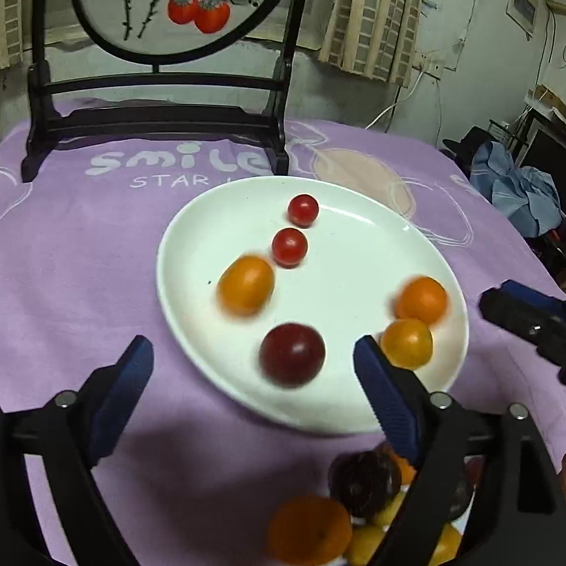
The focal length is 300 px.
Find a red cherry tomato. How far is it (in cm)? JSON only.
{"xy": [302, 210], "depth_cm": 28.2}
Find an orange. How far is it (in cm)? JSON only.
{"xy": [245, 287], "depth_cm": 19.0}
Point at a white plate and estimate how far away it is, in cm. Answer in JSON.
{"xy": [365, 252], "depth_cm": 28.4}
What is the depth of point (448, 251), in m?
0.312
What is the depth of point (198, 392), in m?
0.169
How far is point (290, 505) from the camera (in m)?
0.110
